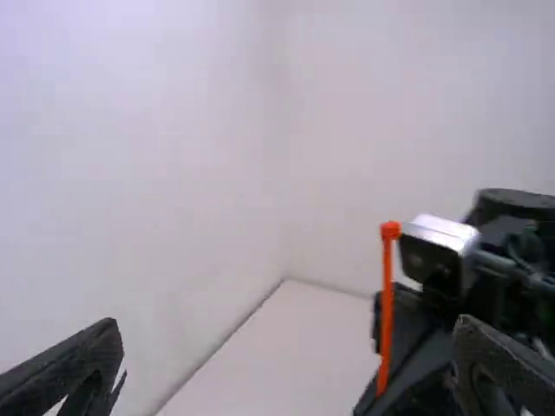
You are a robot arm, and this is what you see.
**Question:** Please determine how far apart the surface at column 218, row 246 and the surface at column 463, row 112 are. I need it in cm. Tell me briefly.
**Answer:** Around 65.3 cm.

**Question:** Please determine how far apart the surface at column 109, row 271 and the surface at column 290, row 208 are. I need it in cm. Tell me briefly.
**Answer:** Around 62.6 cm.

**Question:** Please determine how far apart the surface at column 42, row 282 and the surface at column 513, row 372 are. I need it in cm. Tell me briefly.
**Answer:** Around 50.0 cm.

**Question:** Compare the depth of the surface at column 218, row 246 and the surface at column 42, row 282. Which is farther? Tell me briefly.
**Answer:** The surface at column 218, row 246 is farther.

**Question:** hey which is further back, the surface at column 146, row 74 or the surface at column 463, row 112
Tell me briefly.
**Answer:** It's the surface at column 463, row 112.

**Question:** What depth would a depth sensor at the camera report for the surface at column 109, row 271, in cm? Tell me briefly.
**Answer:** That's 51.2 cm.

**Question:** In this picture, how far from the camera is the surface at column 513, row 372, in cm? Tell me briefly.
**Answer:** I'd say 6.8 cm.

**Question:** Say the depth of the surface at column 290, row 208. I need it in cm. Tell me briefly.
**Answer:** That's 106.1 cm.

